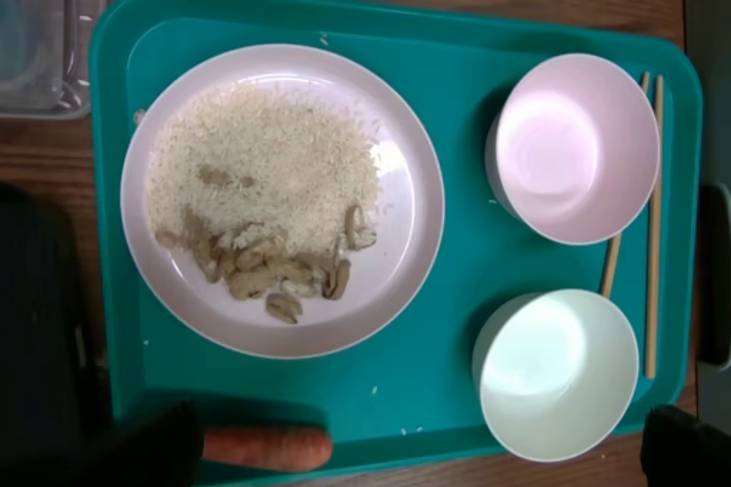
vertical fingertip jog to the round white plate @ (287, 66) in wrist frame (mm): up: 54
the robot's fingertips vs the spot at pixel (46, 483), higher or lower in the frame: higher
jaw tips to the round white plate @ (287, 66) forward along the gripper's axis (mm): 224
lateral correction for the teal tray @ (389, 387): left
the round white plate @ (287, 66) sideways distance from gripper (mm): left: 81
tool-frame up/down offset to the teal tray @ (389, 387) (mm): down: 151
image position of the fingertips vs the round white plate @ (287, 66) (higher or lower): lower
